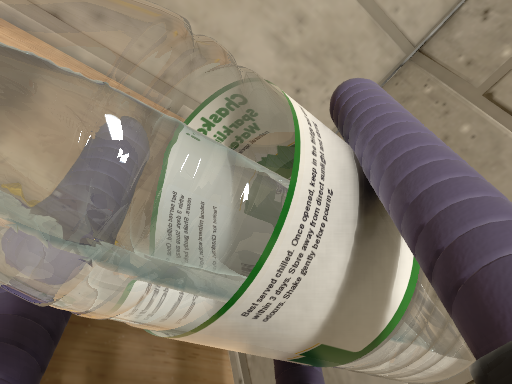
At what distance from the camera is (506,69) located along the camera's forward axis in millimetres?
399

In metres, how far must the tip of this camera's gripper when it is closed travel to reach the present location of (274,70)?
0.373

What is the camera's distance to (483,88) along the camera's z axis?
0.411 meters

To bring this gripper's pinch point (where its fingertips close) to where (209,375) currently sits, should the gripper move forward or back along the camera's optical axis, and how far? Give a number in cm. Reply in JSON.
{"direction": "forward", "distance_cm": 9.4}

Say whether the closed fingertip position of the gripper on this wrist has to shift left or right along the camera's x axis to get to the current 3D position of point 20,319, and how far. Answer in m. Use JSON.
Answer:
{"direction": "left", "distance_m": 0.043}

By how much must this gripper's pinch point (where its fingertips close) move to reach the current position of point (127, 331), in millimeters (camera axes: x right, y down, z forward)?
(-72, 79, 79)

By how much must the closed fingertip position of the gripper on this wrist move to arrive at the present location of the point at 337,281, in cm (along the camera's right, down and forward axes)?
(2.0, 1.5, -6.6)

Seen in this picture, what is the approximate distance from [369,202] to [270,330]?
1.36 inches

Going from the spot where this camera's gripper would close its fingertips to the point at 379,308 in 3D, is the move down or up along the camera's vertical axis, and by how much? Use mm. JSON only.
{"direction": "down", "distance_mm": 24}

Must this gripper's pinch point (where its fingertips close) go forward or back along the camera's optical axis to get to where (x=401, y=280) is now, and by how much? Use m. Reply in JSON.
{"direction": "back", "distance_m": 0.053}

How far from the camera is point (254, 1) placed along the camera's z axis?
0.419 m

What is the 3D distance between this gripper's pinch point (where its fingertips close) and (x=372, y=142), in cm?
6.7

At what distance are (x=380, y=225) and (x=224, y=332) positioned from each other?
0.041 m

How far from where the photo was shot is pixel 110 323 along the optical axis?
0.216 meters

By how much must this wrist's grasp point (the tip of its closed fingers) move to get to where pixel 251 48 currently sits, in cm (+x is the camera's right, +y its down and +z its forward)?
(-0.2, -17.7, 31.2)

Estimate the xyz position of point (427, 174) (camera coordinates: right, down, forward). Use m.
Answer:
(0.029, -0.003, 0.063)

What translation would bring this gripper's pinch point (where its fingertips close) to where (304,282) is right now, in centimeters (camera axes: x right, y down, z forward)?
(1.2, 1.4, -7.1)

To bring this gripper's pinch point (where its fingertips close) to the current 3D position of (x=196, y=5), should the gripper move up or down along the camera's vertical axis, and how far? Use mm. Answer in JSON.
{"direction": "up", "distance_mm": 206}

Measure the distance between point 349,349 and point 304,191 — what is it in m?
0.046

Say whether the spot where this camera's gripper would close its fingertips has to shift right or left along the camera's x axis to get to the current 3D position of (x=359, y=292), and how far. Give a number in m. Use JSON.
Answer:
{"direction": "right", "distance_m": 0.025}
